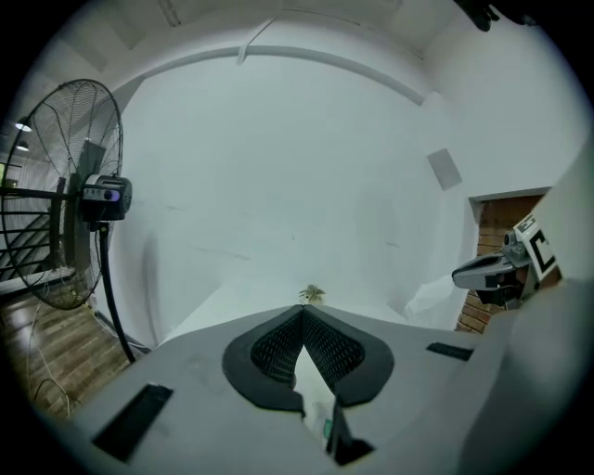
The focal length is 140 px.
pixel (x=406, y=264) range from camera = 589 millimeters
measured depth of pixel (x=190, y=297) = 502 millimeters
pixel (x=205, y=275) camera distance = 507 millimeters
